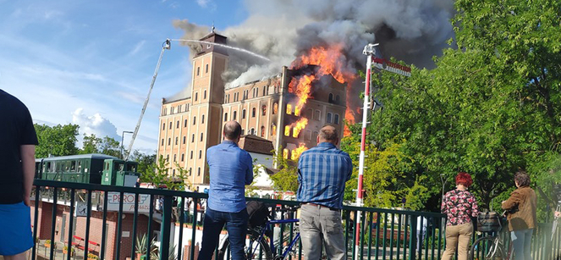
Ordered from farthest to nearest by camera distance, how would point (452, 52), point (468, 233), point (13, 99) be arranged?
point (452, 52) → point (468, 233) → point (13, 99)

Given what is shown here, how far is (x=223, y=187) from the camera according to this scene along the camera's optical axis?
571 cm

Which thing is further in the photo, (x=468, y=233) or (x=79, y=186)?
(x=468, y=233)

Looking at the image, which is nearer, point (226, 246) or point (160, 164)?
point (226, 246)

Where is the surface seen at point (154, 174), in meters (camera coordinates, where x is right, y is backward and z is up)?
(-8.36, -35.28, -2.97)

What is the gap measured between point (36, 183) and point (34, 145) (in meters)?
1.72

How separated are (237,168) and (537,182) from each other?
15.8 m

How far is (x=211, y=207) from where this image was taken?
5.75 metres

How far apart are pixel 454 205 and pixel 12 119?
6.83 metres

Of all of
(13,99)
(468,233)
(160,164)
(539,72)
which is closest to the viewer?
(13,99)

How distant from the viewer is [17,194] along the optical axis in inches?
140

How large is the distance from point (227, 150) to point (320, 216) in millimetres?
1218

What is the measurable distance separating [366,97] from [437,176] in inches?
207

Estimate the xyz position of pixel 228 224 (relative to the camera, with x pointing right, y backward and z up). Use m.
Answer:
(-0.56, -5.74, -1.02)

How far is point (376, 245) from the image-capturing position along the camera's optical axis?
28.0 ft

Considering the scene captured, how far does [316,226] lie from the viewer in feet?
18.8

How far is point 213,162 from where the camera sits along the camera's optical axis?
5.83 meters

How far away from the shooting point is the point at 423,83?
26.6 metres

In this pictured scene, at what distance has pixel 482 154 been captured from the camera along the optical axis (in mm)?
20002

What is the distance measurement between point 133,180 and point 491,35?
2685cm

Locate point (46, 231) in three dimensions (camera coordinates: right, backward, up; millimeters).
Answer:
(-23284, -52470, -10092)

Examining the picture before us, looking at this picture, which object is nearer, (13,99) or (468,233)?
(13,99)

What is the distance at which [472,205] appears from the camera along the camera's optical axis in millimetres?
8446
